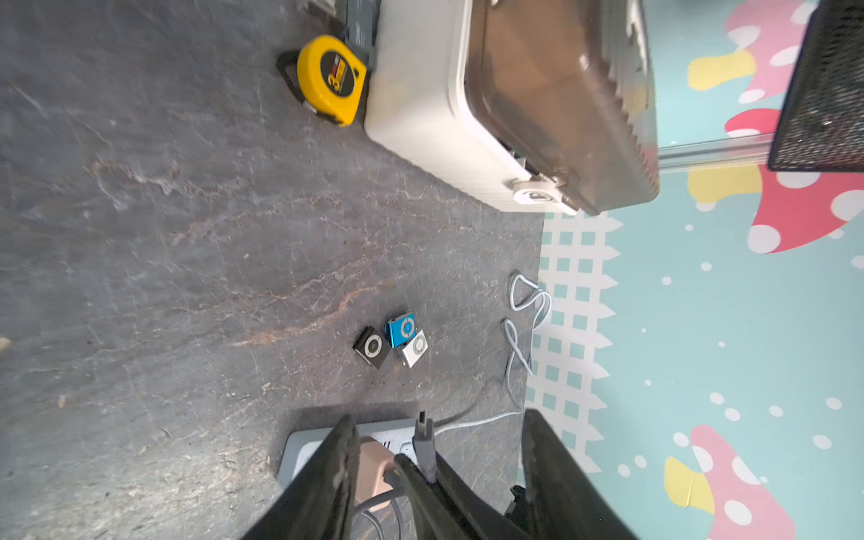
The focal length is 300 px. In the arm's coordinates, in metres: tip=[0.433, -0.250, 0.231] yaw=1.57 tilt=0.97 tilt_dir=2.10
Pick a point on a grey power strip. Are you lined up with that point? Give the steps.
Grey power strip: at (394, 432)
Going straight down, the gripper lands at: (215, 326)
Gap right in the picture ≈ 0.156 m
Gap up in the picture ≈ -0.138 m
Picture right, in the arm's axes = (cos(yaw), sin(yaw)) = (cos(1.57), sin(1.57)) = (0.001, 1.000)
Picture up, in the arm's axes = (-sin(yaw), cos(yaw)) = (-1.000, 0.001)
Move = gap right · picture right + gap up · picture up = 0.156 · (0.001, 1.000) + (-0.138) · (-1.000, 0.001) = (0.138, 0.156) m
Goal = tip + move = (0.433, -0.250) + (0.138, 0.156) = (0.571, -0.094) m
Length of the move = √(0.138² + 0.156²) = 0.208 m
Lined up (within 0.02 m)? 0.208 ≥ 0.02, so no
